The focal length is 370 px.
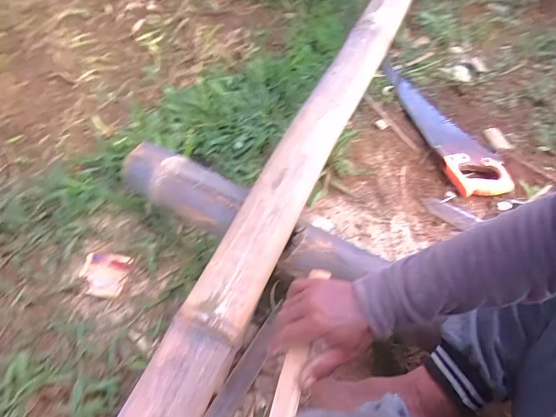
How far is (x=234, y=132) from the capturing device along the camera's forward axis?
865mm

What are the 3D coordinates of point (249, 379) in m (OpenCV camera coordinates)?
(-0.045, 0.273, 0.586)

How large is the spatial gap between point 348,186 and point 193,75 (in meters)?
0.508

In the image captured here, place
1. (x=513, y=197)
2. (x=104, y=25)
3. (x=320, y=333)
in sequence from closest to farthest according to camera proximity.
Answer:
(x=320, y=333) → (x=513, y=197) → (x=104, y=25)

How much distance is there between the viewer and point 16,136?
2.913 feet

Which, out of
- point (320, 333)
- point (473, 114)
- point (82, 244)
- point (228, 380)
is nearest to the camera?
point (320, 333)

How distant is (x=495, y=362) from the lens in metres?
0.439

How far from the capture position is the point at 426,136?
90.2cm

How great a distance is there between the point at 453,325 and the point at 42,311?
0.662m

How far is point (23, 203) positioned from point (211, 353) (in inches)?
21.94

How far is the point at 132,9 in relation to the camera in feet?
3.799

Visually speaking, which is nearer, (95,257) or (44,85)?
(95,257)

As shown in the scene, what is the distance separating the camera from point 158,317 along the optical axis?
64.5 cm

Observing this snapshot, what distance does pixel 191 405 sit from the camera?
1.318 feet

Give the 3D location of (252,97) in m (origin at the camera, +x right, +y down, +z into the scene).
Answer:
(-0.062, -0.276, 0.910)

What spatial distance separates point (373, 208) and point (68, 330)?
625mm

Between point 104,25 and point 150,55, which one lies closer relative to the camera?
point 150,55

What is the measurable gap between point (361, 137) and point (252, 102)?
28.1 cm

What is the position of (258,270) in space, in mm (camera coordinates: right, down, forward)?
(-26, 83, 490)

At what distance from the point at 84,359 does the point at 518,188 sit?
35.83 inches

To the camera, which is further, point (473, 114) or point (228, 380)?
point (473, 114)

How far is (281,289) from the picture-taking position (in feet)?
2.115

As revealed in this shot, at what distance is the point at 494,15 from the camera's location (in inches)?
47.09
